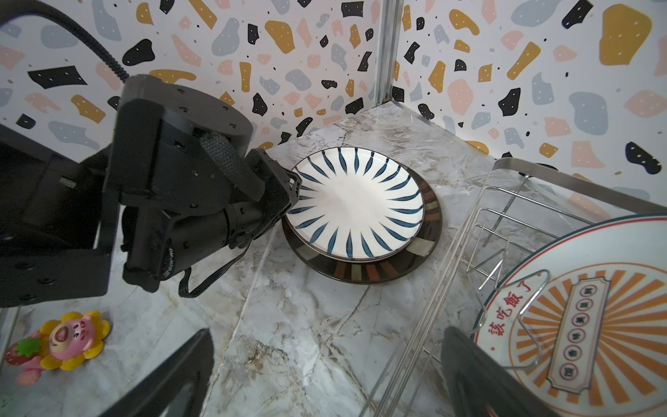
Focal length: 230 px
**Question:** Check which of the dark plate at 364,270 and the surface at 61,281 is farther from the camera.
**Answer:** I think the dark plate at 364,270.

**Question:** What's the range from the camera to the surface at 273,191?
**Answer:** It's 9.5 inches away.

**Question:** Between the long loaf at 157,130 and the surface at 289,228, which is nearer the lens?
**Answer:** I can't find the long loaf in this picture.

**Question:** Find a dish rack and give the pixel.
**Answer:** 505,202

